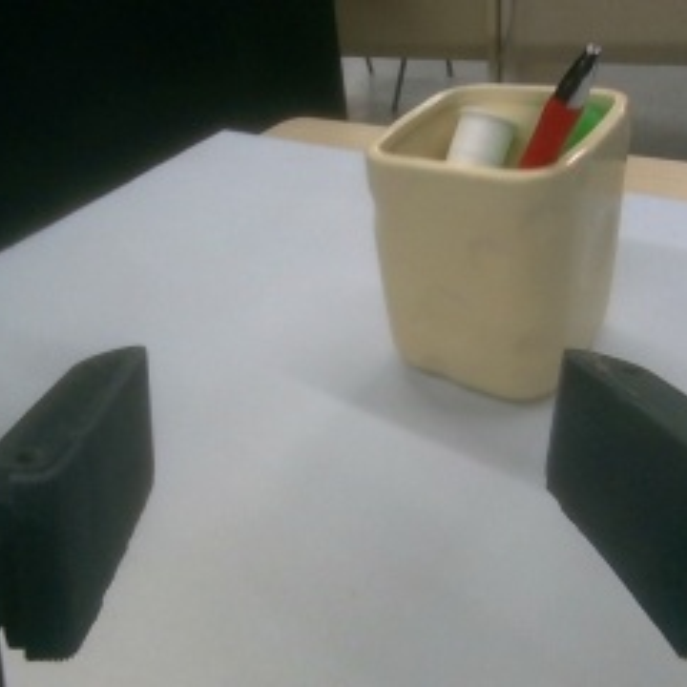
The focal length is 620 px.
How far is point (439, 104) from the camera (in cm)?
27.3
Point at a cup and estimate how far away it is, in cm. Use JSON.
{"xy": [493, 236], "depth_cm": 22.1}
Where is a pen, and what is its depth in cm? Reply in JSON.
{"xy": [562, 107], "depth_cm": 19.3}
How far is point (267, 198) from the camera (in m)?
0.494
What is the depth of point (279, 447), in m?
0.285
